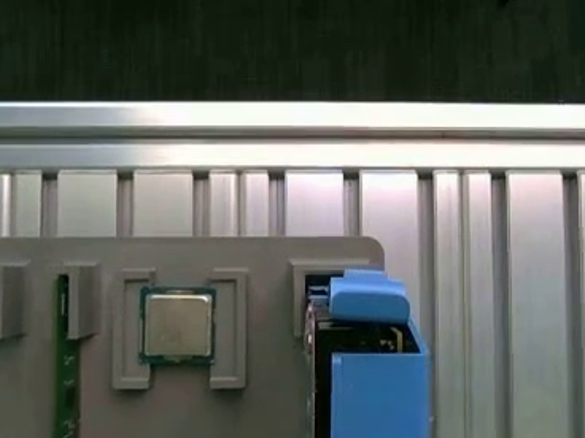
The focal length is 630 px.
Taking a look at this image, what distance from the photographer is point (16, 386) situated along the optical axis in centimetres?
31.4

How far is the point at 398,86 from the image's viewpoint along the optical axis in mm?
1163

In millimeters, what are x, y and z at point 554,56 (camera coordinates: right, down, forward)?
(495, -308, 1172)

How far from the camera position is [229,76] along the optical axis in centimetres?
116.2

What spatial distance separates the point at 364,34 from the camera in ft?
3.838

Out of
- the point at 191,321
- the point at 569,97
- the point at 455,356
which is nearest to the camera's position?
the point at 191,321

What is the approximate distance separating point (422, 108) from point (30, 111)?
20.5 cm

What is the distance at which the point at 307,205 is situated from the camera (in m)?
0.330

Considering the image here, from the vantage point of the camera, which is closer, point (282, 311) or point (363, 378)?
point (363, 378)

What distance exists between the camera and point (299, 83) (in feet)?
3.813

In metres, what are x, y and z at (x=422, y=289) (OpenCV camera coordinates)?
(0.068, 0.037, 0.329)

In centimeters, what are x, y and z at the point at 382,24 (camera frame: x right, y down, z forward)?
(16.8, -36.2, 117.1)

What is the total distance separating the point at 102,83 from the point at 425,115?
0.945 m

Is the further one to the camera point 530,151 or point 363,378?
point 530,151

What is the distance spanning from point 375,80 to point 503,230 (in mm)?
871

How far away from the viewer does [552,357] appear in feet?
1.069

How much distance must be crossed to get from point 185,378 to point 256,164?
115 mm

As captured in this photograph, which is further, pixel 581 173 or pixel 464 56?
pixel 464 56

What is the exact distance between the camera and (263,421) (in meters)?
0.314

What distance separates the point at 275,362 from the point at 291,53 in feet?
3.053

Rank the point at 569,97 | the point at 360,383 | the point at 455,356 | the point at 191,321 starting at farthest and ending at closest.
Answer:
1. the point at 569,97
2. the point at 455,356
3. the point at 191,321
4. the point at 360,383

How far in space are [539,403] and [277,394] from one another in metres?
0.139

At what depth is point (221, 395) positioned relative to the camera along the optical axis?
0.314m
